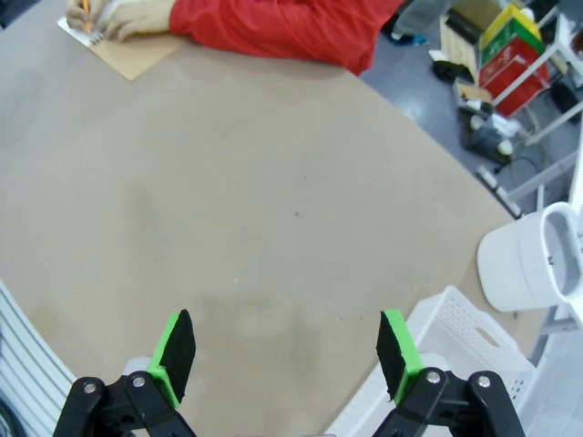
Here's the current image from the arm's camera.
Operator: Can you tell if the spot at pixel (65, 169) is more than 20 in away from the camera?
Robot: no
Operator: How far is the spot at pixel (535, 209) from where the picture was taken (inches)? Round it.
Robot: It's 66 in away.
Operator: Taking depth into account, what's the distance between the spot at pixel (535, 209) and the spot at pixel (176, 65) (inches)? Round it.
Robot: 83 in or so.
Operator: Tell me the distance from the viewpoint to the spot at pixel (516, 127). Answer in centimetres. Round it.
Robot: That's 148 cm.
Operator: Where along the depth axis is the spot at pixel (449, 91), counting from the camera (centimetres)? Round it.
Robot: 178 cm.
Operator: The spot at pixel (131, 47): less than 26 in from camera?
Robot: yes
